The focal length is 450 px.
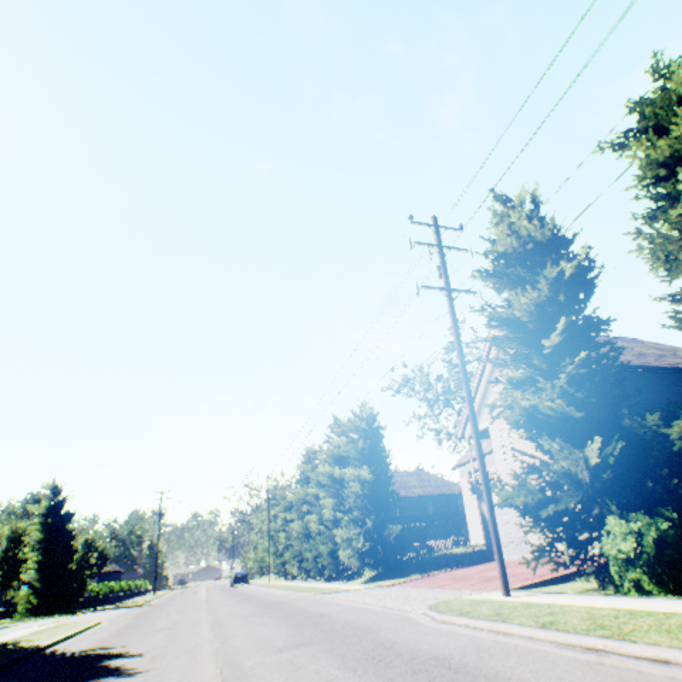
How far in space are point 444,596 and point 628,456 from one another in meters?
6.81

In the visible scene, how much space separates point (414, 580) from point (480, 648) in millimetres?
16786

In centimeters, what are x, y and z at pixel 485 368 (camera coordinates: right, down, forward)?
(809, 162, 2444)

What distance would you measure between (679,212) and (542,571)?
41.0ft

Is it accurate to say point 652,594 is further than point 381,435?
No

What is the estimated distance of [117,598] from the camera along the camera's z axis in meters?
44.8

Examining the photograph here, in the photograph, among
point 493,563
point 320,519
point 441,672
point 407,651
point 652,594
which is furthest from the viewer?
point 320,519

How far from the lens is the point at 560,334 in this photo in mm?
12702

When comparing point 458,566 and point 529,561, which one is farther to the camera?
point 458,566

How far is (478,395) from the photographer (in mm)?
24936

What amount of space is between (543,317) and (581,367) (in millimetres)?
1747

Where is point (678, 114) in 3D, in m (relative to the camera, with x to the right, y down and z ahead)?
(6.64, -4.40, 8.56)

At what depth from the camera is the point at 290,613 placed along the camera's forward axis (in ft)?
46.9

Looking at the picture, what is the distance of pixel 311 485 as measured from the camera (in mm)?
41821

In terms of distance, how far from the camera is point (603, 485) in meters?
10.7

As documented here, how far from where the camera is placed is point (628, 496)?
952 centimetres

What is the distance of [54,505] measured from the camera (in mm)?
38323

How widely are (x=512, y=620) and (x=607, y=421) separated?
6.63m

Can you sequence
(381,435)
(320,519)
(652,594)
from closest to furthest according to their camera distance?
1. (652,594)
2. (381,435)
3. (320,519)

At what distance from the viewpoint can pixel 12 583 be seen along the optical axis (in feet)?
135

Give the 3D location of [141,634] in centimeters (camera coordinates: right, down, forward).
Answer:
(-592, 890, 1384)

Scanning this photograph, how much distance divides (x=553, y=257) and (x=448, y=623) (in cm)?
1035

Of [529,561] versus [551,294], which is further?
[551,294]
